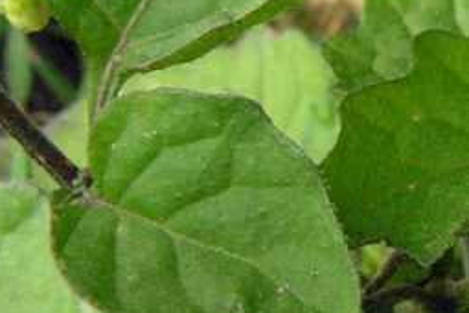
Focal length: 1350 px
**what depth is the leaf underside at pixel 206,223 at**
8.2 centimeters.

